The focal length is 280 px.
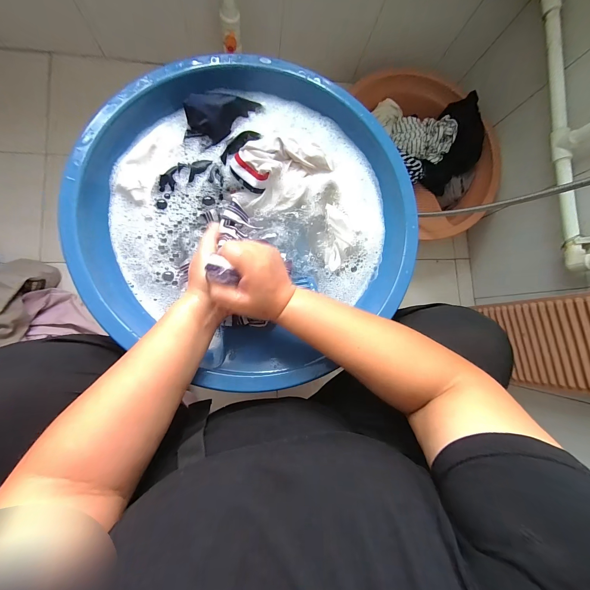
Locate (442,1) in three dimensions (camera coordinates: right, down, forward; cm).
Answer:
(39.5, -78.6, 74.4)

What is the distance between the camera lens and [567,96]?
629mm

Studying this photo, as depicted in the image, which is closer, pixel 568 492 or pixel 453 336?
pixel 568 492

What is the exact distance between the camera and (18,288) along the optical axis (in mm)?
631

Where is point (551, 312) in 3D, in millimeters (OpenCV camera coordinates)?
(534, 37, 576)

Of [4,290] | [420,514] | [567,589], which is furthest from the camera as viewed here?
[4,290]

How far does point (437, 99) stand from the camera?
82.1 cm

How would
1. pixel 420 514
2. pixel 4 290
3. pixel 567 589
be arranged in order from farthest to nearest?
1. pixel 4 290
2. pixel 420 514
3. pixel 567 589

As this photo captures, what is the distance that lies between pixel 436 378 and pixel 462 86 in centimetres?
113.2

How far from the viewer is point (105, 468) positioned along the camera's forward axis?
0.242 metres

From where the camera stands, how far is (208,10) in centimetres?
69.8

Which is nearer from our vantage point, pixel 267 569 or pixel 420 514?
pixel 267 569

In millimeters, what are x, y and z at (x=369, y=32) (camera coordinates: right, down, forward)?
(205, -725, 766)

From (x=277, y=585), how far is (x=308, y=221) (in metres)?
0.414

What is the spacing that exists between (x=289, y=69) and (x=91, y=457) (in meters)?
0.552

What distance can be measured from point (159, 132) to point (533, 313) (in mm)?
809

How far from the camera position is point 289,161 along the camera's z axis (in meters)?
0.452

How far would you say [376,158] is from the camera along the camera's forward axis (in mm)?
461

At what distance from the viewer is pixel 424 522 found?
7.21 inches

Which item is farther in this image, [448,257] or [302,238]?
[448,257]

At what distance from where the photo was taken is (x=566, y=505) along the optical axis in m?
0.163

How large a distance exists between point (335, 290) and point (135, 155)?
14.48 inches

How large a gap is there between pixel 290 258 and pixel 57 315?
654 millimetres
